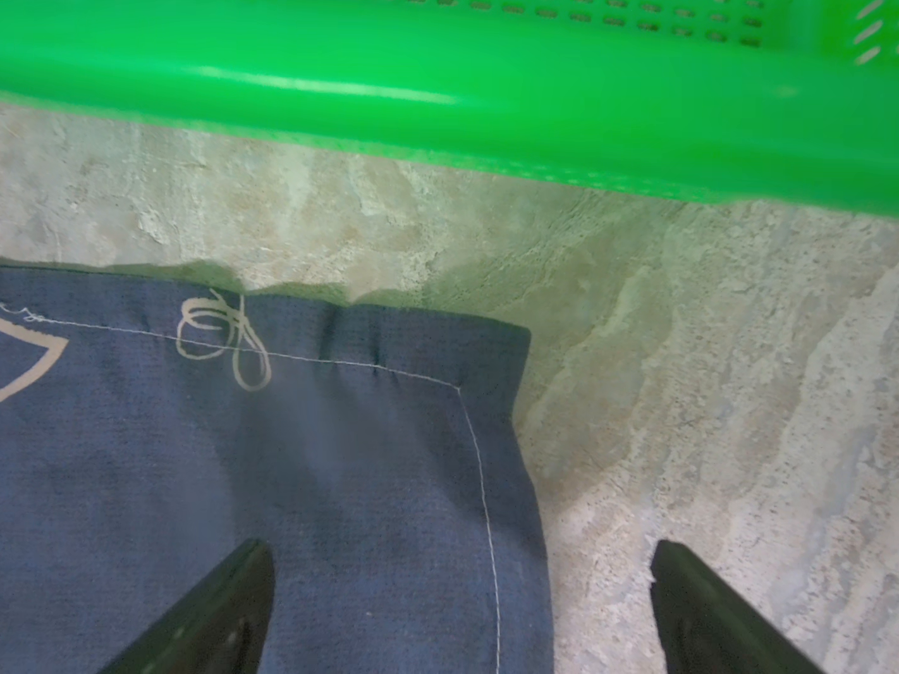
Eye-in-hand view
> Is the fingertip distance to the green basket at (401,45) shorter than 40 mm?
no
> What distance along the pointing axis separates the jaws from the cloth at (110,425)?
The approach depth from the fingertips to the cloth at (110,425) is about 54 mm.
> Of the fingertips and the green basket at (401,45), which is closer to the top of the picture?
The green basket at (401,45) is closer to the top edge than the fingertips.
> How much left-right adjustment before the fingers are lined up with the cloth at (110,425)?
Taken left-right from the claw, the cloth at (110,425) is located 126 mm to the left.
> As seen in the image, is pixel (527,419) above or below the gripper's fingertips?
Pixel (527,419) appears above the gripper's fingertips in the image.
